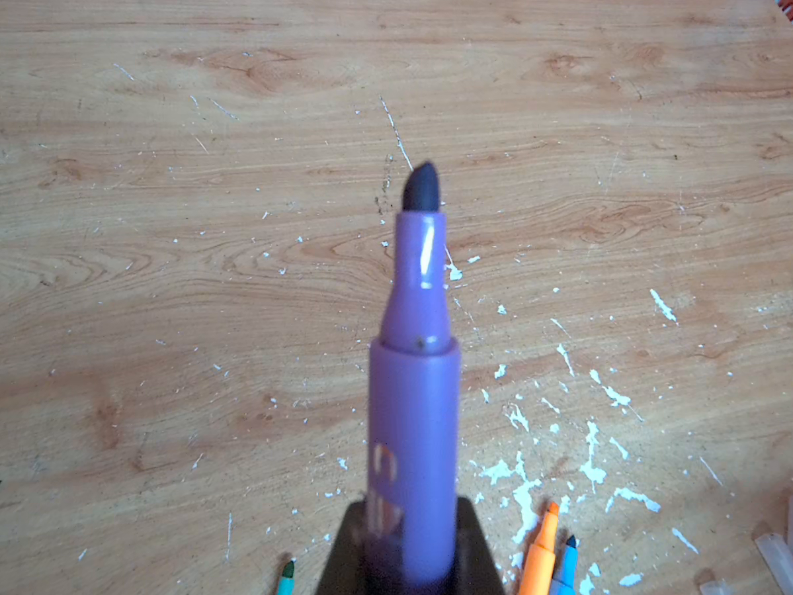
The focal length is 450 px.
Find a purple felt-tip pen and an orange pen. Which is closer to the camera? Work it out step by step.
Purple felt-tip pen: pixel (413, 425), depth ~ 6.7 cm
Orange pen: pixel (541, 560), depth ~ 26.1 cm
Compare the depths: 6.7 < 26.1
Answer: purple felt-tip pen
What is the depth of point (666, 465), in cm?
30.7
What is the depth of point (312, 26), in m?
0.43
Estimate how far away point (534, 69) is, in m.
0.46
